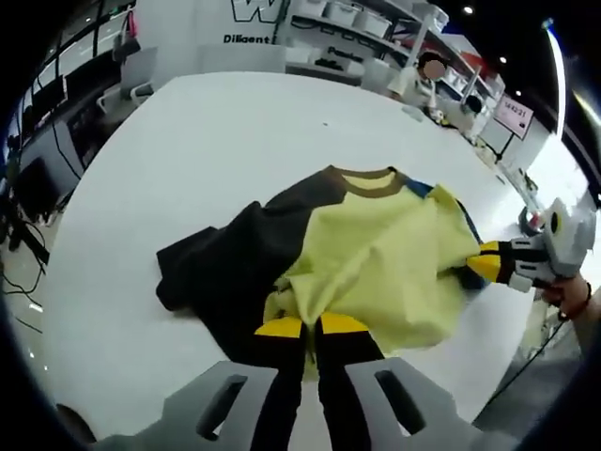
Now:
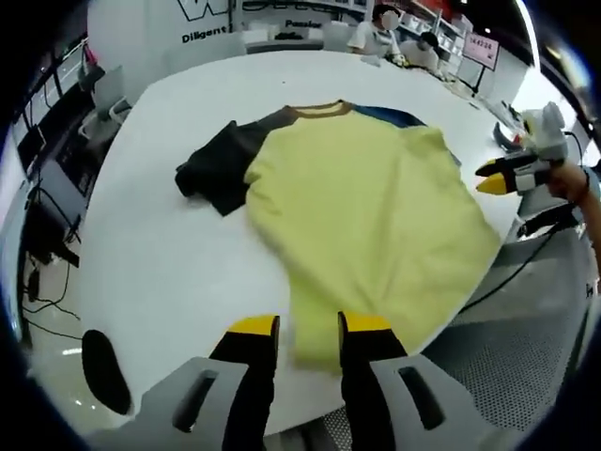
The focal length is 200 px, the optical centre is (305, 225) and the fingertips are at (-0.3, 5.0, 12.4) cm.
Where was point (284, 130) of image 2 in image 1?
[328, 210]
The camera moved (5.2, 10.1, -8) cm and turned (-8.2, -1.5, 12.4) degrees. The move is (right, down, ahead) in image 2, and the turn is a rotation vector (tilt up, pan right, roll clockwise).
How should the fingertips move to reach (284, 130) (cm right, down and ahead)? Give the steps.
In image 1: (328, 210)
Lens distortion: too large to triangulate
Depth ≈ 25.8 cm
Right of the camera ≈ -3.0 cm
Down from the camera ≈ -13.4 cm
From the fingertips = (right, down, depth) − fingertips = (-3.0, -13.4, 25.8) − (-0.3, 5.0, 12.4) = (-2.7, -18.4, 13.4) cm
Between the fingers? no
